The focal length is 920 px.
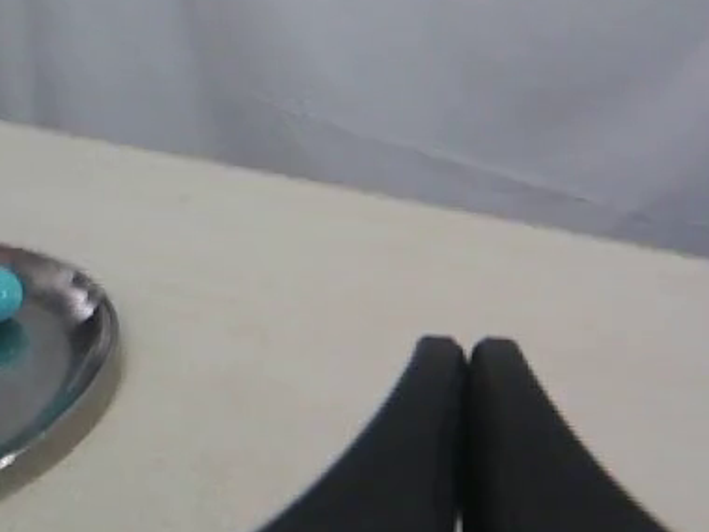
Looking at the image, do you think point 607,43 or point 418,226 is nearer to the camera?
point 418,226

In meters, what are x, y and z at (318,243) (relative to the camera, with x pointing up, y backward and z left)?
(0.016, -0.669, 0.026)

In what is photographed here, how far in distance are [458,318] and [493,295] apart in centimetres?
3.9

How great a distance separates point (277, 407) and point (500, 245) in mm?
246

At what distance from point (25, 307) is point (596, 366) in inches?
13.33

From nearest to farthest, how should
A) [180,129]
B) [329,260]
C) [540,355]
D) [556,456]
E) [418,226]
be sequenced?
[556,456] < [540,355] < [329,260] < [418,226] < [180,129]

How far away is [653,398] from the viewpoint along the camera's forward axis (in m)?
0.518

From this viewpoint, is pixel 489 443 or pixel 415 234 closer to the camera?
pixel 489 443

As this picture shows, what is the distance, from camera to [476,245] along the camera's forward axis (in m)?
0.676

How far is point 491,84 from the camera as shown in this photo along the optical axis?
1.054 meters

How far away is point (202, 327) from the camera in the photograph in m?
0.569

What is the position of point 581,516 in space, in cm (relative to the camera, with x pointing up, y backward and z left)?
(-2.0, -7.6, -1.9)

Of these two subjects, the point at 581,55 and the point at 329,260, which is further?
the point at 581,55

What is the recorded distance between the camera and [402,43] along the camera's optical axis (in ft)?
3.491

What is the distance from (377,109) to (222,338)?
0.606 m

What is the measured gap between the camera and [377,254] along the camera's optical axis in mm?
658

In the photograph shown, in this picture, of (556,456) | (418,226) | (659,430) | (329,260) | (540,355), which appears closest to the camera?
(556,456)

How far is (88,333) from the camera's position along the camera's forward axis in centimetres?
53.9

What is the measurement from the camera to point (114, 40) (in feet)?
3.782

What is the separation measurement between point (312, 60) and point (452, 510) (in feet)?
3.465

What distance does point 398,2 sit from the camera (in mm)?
1044

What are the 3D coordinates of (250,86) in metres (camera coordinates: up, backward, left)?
(0.222, -1.140, 0.128)

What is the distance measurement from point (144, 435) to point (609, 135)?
0.721 meters
